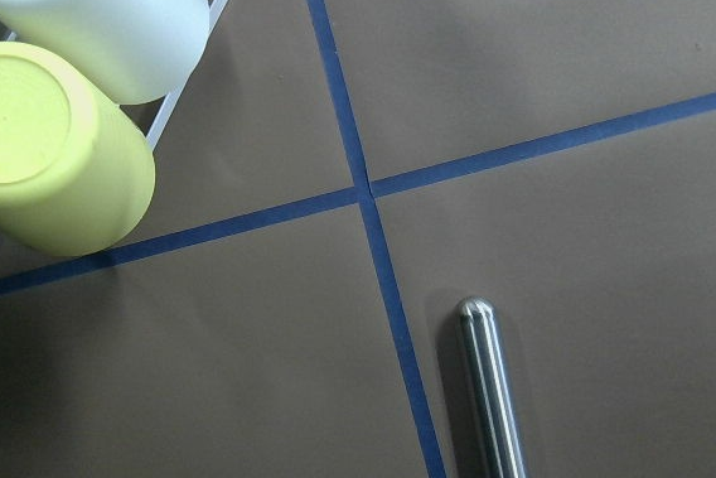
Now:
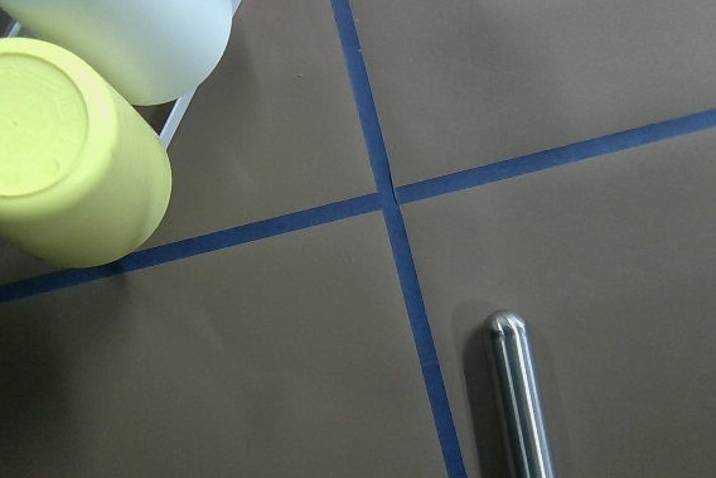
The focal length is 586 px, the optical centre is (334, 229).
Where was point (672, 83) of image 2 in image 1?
[632, 80]
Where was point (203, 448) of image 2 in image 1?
[191, 430]
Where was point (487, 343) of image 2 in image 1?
[457, 327]
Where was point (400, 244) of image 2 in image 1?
[375, 235]
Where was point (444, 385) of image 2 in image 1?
[418, 368]
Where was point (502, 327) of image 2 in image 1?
[471, 311]
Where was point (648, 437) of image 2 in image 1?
[614, 416]
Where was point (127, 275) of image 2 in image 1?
[119, 267]
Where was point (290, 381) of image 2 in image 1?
[272, 366]
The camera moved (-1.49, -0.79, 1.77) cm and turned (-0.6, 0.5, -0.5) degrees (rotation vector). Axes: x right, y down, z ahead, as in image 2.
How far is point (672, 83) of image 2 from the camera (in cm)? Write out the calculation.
Match in image 1: (632, 80)
Lens distortion: small
Without the rotation = (632, 80) rotated by (0.6, -0.5, 0.5) degrees = (628, 77)
Parallax in x = 628 − 672 = -44 px
Pixels from centre = 628 − 334 = 294 px
Depth = (focal length × move right − pixels from centre × move ahead) ÷ parallax = (586 × (-1.49) − 294 × 1.77) ÷ (-44) = (-873.14 − 520.38) ÷ (-44) = -1393.52 ÷ (-44) = 31.7 cm
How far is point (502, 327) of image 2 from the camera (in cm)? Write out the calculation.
Match in image 1: (471, 311)
Lens distortion: small
Without the rotation = (471, 311) rotated by (0.6, -0.5, 0.5) degrees = (465, 306)
Parallax in x = 465 − 502 = -37 px
Pixels from centre = 465 − 334 = 131 px
Depth = (focal length × move right − pixels from centre × move ahead) ÷ parallax = (586 × (-1.49) − 131 × 1.77) ÷ (-37) = (-873.14 − 231.87) ÷ (-37) = -1105.01 ÷ (-37) = 29.9 cm
